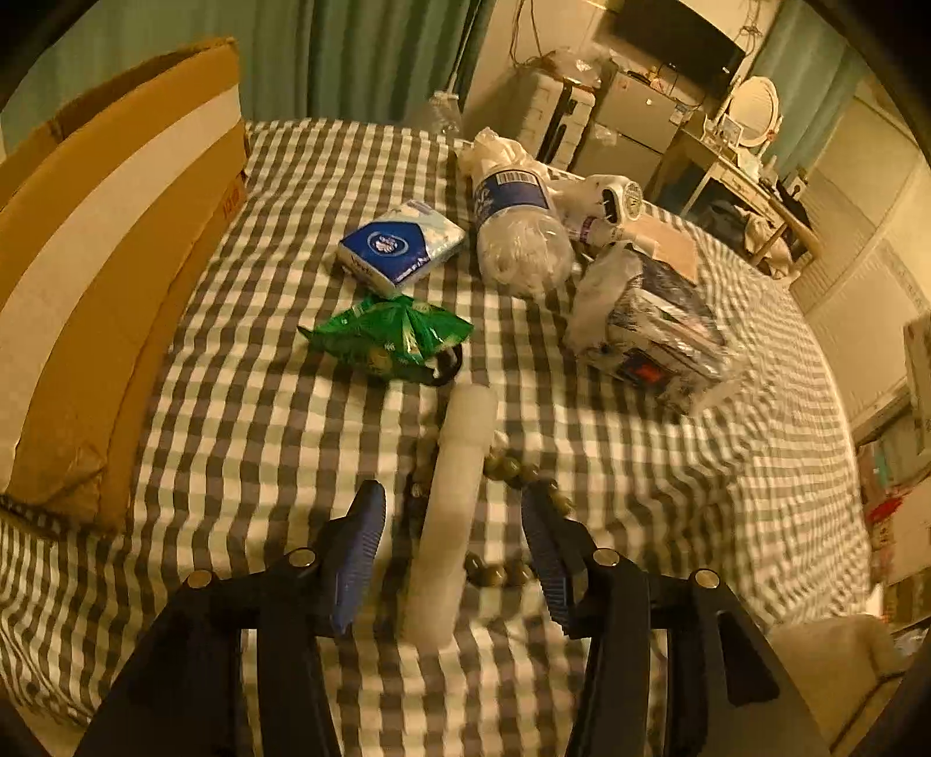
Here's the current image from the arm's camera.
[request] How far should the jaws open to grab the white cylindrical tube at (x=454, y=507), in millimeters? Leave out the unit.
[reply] 20
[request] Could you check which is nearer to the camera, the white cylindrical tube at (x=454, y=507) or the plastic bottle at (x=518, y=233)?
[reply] white cylindrical tube
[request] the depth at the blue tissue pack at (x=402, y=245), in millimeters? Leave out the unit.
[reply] 205
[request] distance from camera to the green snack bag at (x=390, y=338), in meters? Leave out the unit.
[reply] 0.161
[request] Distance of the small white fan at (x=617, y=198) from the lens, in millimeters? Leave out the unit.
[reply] 221
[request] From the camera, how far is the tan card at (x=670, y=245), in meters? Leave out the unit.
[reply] 0.266
